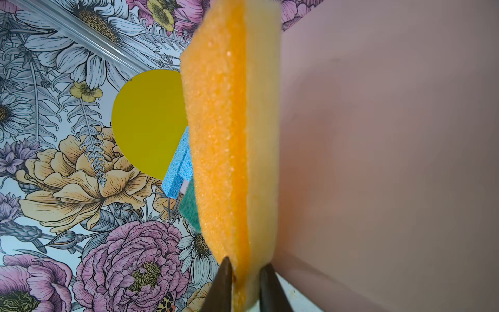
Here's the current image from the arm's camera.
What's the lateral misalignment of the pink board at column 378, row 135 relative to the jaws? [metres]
0.060 m to the right
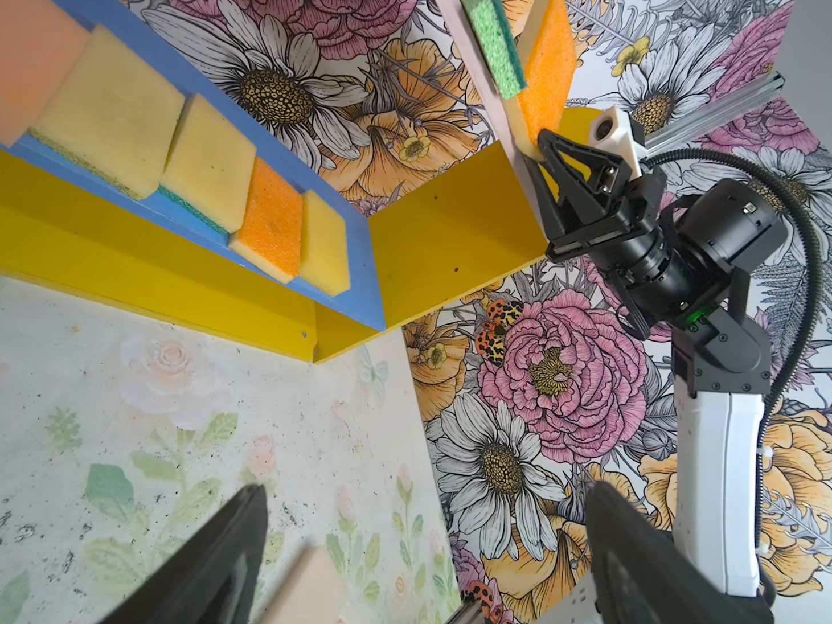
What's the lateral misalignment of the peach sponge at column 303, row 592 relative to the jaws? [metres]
0.135 m to the left
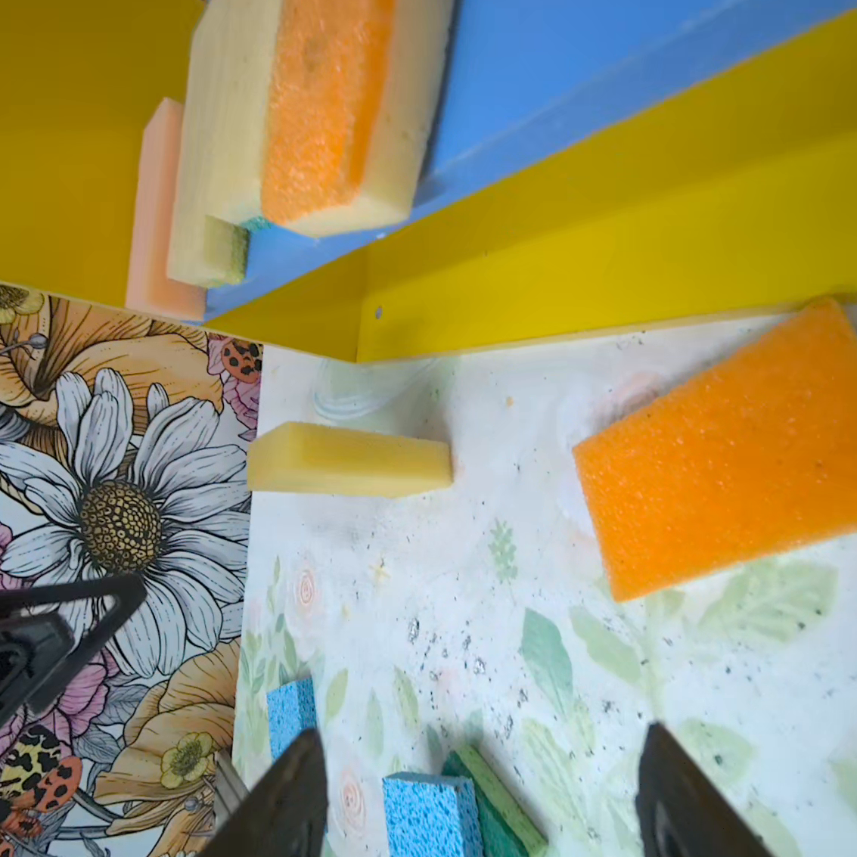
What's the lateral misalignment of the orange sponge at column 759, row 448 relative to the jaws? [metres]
0.101 m to the right
